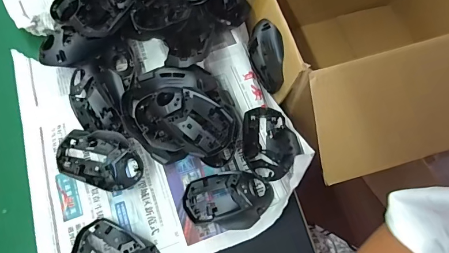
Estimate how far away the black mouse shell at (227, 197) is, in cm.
44.2
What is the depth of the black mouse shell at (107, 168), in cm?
45.2
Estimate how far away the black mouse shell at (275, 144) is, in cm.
47.2
